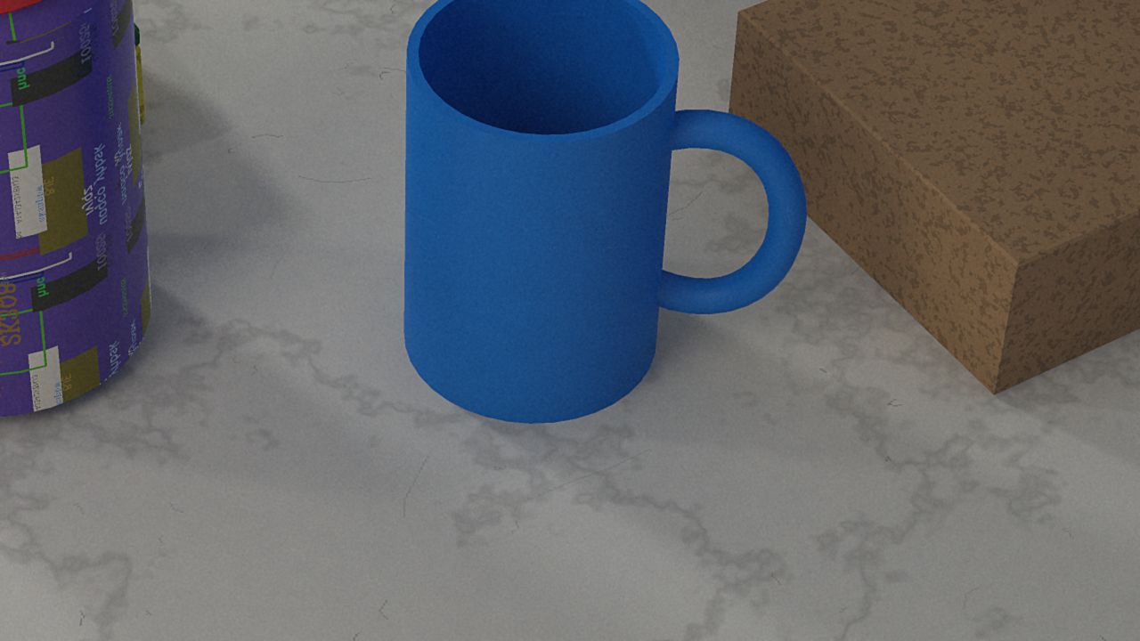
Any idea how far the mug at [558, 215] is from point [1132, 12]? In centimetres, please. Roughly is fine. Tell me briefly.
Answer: Roughly 21 centimeters.
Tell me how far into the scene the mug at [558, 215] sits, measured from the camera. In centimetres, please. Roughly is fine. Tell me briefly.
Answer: Depth: 82 centimeters.
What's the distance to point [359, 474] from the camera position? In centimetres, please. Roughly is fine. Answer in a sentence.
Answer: Point [359, 474] sits about 85 centimeters away.
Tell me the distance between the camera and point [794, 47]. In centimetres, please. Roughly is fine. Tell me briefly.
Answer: Approximately 91 centimeters.
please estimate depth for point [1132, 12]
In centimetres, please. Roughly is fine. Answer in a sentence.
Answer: The depth is 93 centimeters.
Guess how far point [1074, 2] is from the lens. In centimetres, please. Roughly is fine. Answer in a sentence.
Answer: I'd estimate 93 centimeters.
